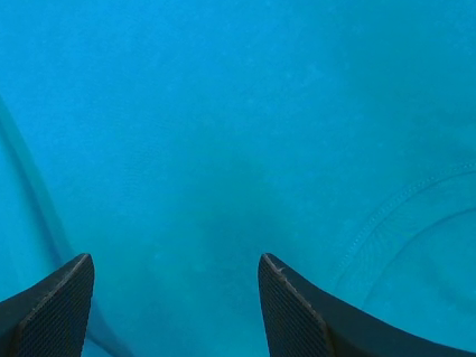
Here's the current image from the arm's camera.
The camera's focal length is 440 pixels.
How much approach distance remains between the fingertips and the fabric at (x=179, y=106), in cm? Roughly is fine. 12
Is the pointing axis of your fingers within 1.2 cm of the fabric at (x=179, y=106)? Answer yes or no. no
